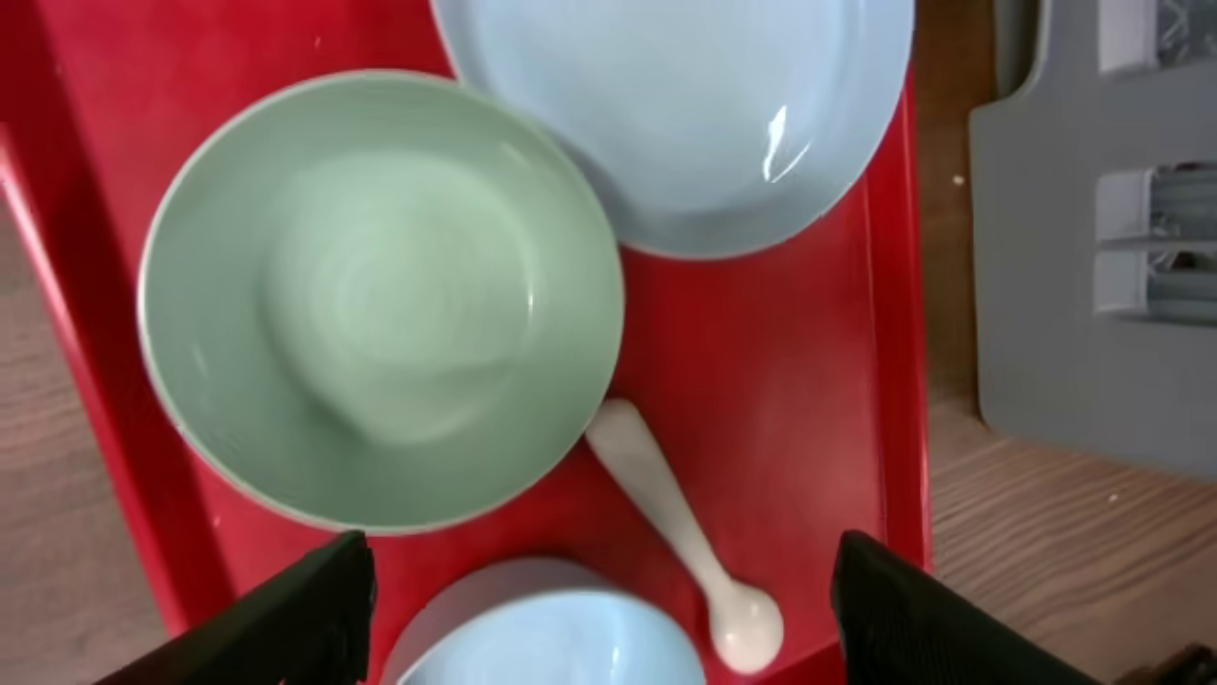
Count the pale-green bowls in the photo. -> There is one pale-green bowl.
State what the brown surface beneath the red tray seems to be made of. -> It seems to be made of wood or a wood-look material.
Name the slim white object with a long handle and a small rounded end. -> A spoon.
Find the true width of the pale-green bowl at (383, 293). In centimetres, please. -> 11.8
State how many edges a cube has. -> A cube has twelve edges.
